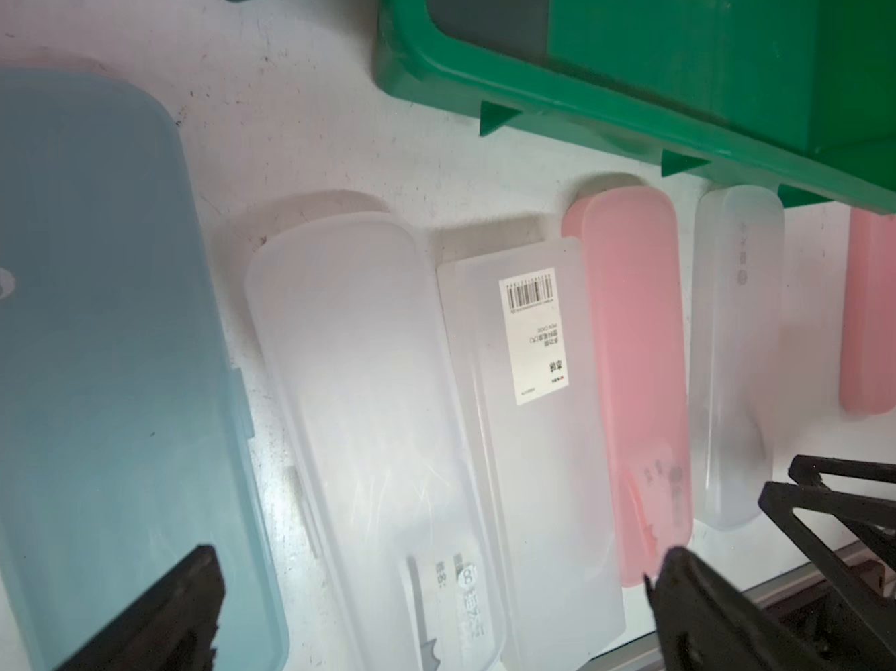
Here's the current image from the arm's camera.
Would the fingers be to the right of the pink pencil case seen at (624, 222) in this picture? No.
Is the green storage box seen at (710, 49) within 0.81 metres of the gripper fingertips along a straight line? Yes.
Up or down: which image direction moves the gripper away from the pink pencil case seen at (624, 222)? down
Picture the gripper moving 0.095 metres forward the way it points: would its fingertips end up short of the pink pencil case seen at (624, 222)? Yes.
